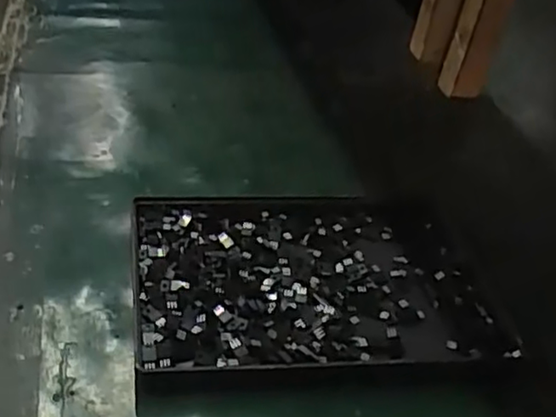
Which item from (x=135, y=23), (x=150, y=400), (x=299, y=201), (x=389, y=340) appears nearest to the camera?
(x=150, y=400)

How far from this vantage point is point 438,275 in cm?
57.6

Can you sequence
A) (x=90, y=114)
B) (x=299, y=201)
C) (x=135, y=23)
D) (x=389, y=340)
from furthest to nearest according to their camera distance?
(x=135, y=23)
(x=90, y=114)
(x=299, y=201)
(x=389, y=340)

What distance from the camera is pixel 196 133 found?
728 mm

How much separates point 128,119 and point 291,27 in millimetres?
372

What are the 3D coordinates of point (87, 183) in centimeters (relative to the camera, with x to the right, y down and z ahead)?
(-18.7, -2.5, 63.6)

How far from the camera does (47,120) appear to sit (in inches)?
27.31

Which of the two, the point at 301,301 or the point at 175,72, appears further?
the point at 175,72

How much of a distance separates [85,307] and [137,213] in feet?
0.35

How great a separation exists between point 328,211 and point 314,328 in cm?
15.3

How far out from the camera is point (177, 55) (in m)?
0.91

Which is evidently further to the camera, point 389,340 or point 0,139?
point 0,139

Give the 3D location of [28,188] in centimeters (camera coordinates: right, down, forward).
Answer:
(-23.8, -1.9, 61.1)

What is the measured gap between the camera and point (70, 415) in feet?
1.40

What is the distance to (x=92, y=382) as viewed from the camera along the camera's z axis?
44.6 cm

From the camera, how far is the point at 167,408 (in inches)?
17.70

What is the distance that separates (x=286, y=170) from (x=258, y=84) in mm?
171

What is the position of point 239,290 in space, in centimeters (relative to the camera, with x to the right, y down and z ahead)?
(-3.0, 6.4, 50.8)

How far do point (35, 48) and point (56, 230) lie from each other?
401 millimetres

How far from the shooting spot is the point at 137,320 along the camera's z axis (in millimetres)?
493

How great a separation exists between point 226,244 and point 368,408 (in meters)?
0.18

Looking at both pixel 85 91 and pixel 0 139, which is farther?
pixel 85 91

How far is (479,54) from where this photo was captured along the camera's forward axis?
0.83 meters
